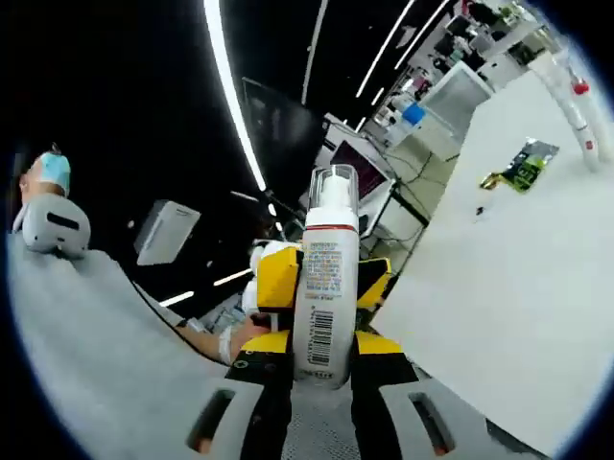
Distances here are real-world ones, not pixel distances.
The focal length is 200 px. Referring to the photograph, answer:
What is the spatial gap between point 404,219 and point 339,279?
217.5 centimetres

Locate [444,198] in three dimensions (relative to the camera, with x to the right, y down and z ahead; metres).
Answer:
(0.389, -0.130, 0.535)

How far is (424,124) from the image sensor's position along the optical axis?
207.8cm

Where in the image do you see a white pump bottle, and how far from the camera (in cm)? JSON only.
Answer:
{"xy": [324, 287], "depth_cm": 9.7}

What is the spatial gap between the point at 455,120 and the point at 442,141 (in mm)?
1643

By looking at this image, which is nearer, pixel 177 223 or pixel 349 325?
pixel 349 325

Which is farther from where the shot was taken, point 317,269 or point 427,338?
point 427,338

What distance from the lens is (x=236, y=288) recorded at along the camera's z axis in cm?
539.5

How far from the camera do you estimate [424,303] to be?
0.355 meters

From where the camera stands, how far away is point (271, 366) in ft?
0.220

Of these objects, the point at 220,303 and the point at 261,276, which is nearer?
the point at 261,276

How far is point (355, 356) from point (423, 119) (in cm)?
285.4

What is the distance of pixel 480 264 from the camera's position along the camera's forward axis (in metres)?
0.271

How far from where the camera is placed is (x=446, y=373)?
19.7cm

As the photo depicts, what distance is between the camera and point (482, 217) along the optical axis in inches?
12.81

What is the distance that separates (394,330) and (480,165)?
513 mm

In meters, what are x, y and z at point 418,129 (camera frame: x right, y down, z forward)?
(1.365, -1.526, 2.245)

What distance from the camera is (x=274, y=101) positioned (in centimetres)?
53.5
